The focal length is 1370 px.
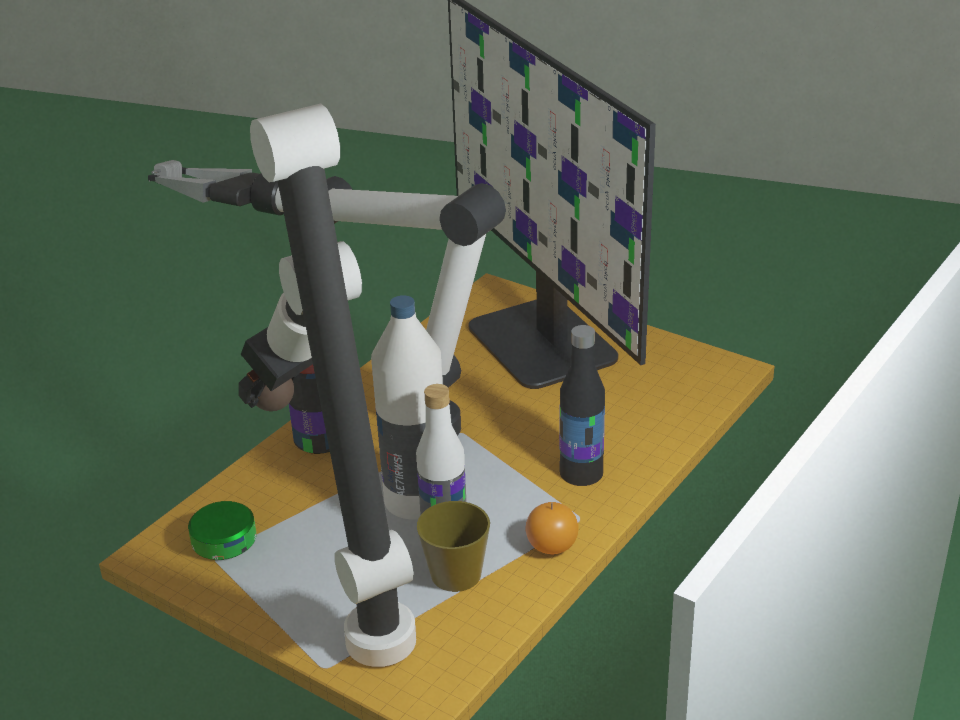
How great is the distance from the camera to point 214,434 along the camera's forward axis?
3.057m

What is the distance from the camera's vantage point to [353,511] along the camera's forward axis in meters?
1.509

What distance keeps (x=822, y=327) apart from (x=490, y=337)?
1434 millimetres

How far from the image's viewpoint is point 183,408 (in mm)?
3144

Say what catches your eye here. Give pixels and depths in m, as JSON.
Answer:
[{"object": "can", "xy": [222, 530], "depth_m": 1.759}, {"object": "cup", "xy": [454, 532], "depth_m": 1.735}]

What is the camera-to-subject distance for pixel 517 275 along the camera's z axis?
3.601m

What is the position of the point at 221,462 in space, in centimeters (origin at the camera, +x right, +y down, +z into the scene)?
(-56.0, 22.2, 297.1)

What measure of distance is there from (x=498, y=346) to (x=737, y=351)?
4.152 ft

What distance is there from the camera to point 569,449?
1.841m

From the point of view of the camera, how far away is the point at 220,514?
1786 millimetres

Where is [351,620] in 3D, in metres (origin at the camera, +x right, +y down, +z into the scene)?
(-0.151, 0.307, 1.616)

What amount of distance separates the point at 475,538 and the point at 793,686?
431mm

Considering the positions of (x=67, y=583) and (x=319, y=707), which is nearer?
(x=319, y=707)

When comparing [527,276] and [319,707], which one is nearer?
[319,707]

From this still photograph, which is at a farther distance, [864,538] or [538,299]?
[538,299]

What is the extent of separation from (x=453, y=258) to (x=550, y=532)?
37.0cm

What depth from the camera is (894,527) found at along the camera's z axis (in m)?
1.713

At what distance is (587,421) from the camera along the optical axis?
1808 mm
